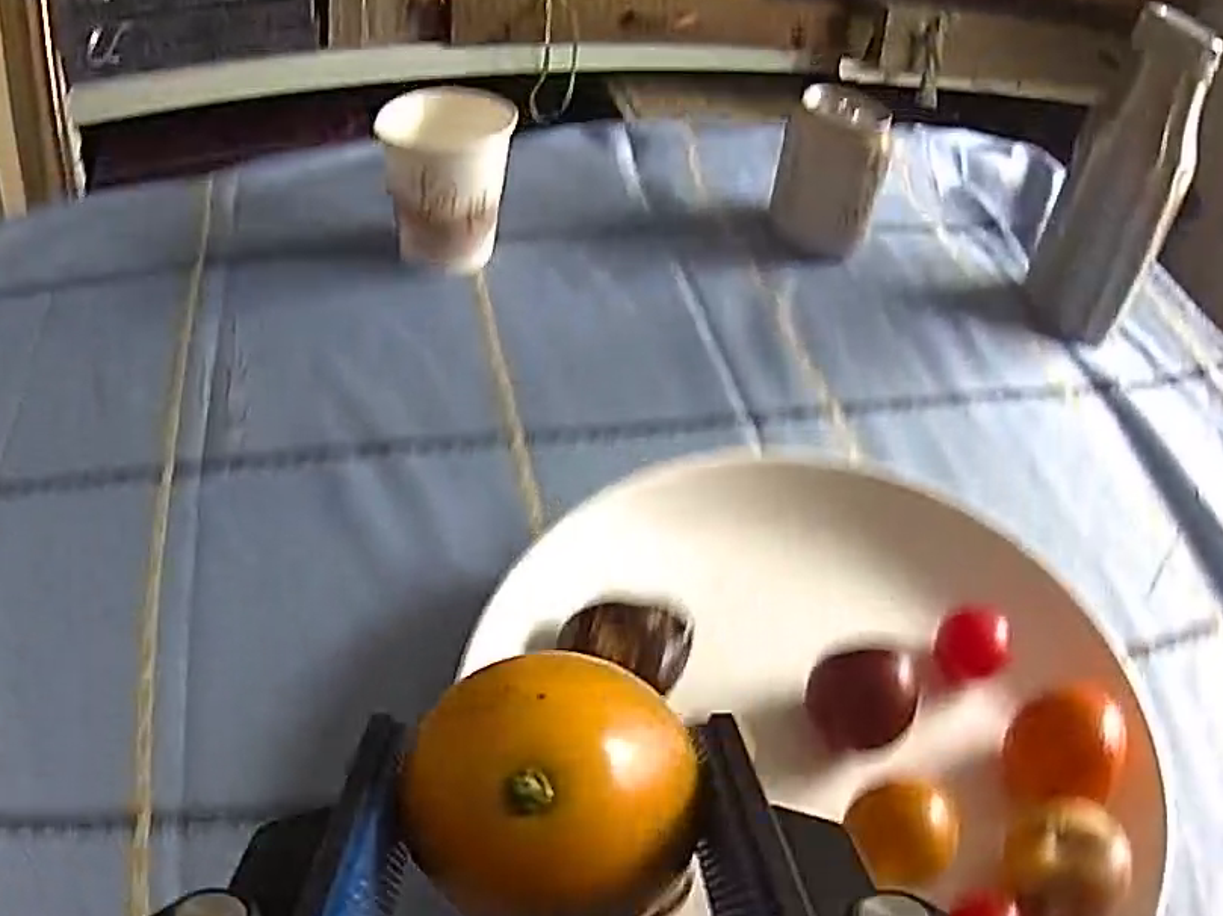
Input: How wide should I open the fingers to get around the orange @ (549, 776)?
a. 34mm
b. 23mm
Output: a
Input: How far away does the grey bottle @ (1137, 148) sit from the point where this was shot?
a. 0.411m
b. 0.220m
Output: a
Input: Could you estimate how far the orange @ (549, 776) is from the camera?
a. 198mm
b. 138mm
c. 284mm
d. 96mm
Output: d
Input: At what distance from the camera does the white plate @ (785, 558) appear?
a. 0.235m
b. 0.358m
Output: b
